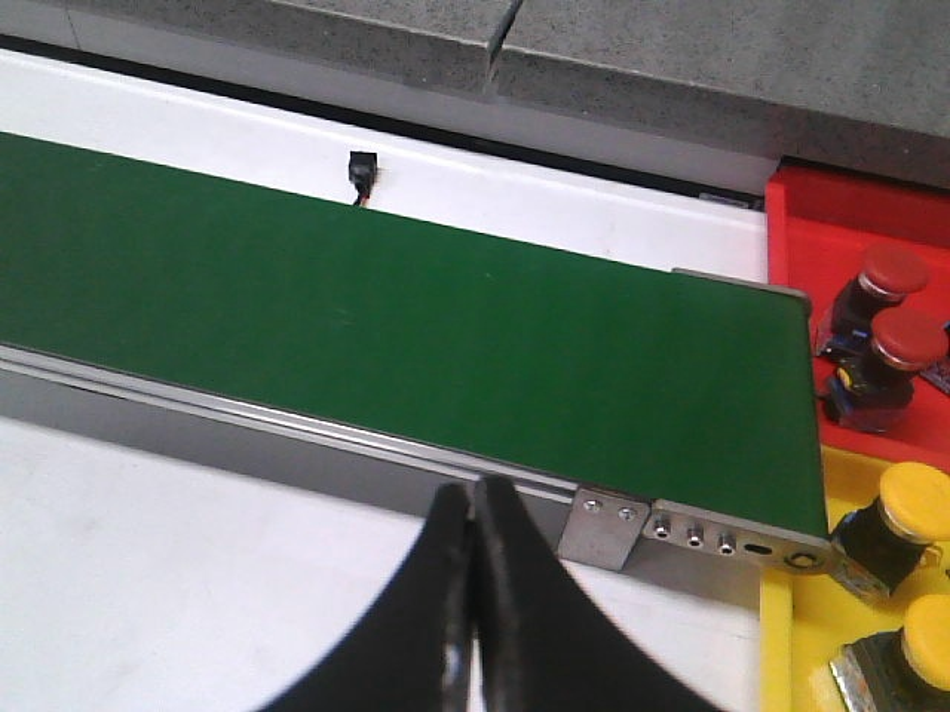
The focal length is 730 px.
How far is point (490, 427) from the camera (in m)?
0.34
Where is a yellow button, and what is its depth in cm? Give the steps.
Location: (915, 488)
Opposite edges: (915, 463), (915, 536)
Span in the image = 536 − 463 = 73 px
Physical span ≈ 3.4 cm
Depth = focal length × physical span / span in the image = 730 × 3.4 / 73 = 34.0 cm
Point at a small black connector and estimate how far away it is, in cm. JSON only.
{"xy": [361, 162], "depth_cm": 55.2}
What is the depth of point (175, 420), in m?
0.36
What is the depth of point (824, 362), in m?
0.47
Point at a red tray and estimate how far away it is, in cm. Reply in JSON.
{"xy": [826, 214], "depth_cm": 55.0}
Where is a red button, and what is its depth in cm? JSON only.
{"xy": [895, 270], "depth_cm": 41.5}
